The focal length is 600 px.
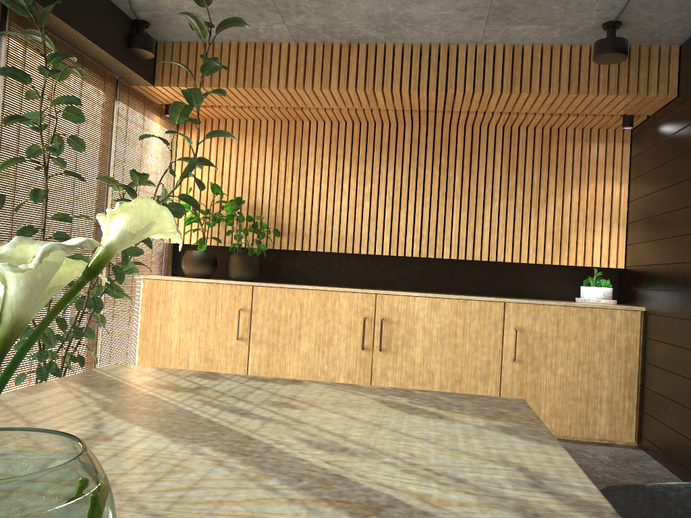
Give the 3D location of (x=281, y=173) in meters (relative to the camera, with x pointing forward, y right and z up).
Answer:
(6.61, -0.71, 0.94)

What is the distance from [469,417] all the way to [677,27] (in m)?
4.14

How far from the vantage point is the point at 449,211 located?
20.8 ft

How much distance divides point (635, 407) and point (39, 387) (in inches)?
200

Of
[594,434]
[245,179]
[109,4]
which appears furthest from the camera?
[245,179]

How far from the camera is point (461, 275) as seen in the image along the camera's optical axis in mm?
6505

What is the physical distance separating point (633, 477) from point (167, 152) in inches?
214

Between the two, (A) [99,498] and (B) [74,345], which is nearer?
(A) [99,498]

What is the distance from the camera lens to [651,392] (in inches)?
205

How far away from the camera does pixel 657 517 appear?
5.47 ft

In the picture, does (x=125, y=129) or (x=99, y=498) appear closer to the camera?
(x=99, y=498)

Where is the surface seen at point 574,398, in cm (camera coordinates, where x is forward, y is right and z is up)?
(554, 212, -129)

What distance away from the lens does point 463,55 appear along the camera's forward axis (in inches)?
207

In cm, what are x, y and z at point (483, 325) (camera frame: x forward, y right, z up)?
(567, 131, -63)

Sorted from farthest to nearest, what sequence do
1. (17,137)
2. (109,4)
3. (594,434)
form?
(594,434), (109,4), (17,137)

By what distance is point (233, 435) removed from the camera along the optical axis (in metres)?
1.67

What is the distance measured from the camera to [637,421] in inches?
216

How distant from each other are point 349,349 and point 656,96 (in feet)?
11.6

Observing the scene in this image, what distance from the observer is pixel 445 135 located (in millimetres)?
6384

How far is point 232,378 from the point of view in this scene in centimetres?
253

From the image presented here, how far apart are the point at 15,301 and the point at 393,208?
5.90 m

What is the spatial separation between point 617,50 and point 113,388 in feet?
14.1

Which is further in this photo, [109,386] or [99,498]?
[109,386]
